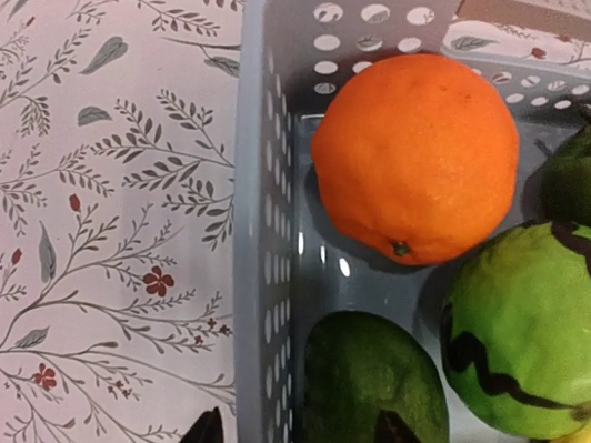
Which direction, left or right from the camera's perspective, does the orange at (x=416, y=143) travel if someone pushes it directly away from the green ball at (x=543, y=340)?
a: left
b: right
a
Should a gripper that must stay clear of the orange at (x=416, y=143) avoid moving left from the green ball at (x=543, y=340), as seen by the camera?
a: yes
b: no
a
